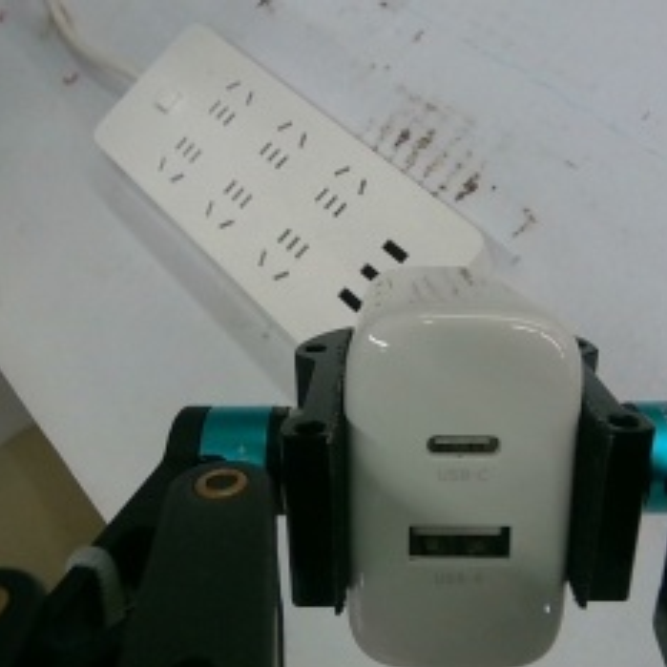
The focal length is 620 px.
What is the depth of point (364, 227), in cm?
27.2
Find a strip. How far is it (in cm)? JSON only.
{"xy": [270, 187], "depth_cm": 29.2}
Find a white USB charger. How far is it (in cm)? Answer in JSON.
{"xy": [459, 488], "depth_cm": 8.3}
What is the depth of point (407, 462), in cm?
8.2
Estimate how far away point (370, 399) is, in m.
0.081
